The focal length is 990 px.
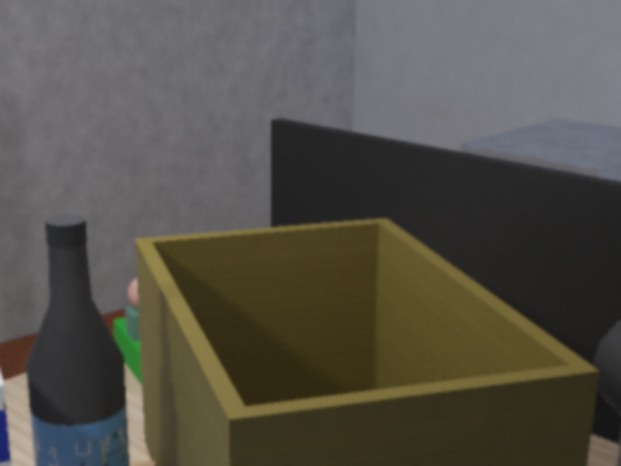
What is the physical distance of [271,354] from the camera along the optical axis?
101.8 centimetres

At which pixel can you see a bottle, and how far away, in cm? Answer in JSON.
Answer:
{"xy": [78, 425], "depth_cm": 73.7}

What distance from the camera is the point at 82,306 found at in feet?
2.41

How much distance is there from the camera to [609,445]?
103.1cm

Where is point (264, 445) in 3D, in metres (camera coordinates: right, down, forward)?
(-0.029, 0.134, 0.620)

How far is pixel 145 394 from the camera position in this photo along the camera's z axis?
977 millimetres

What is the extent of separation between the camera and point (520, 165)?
1156 mm

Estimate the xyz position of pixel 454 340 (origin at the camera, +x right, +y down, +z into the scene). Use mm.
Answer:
(124, 94, 866)

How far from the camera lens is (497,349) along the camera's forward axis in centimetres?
79.3

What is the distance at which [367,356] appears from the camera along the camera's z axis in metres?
1.05

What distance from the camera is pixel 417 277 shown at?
3.051ft
